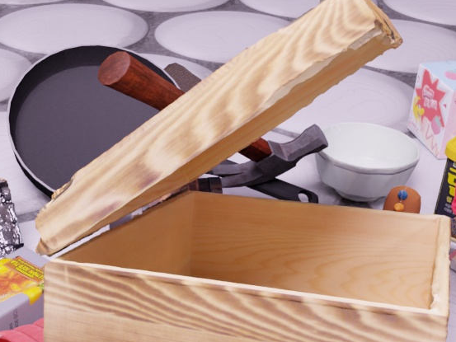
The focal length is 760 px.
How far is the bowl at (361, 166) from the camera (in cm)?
85.6
